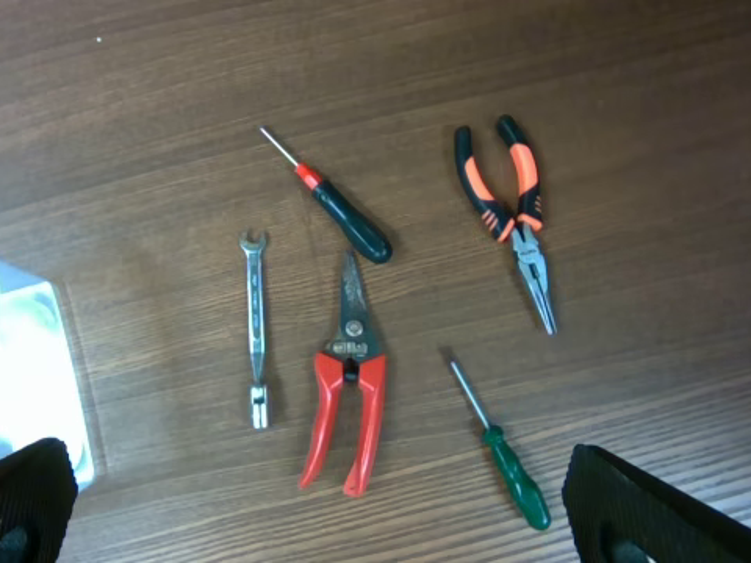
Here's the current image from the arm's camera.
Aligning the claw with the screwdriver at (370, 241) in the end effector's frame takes 3.6 cm to the right and 5.8 cm down.
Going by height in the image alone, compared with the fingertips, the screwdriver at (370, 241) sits higher.
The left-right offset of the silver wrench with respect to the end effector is 5.3 cm to the left.
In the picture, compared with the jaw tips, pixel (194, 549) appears lower.
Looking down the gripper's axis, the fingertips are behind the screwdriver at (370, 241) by 27.8 cm.
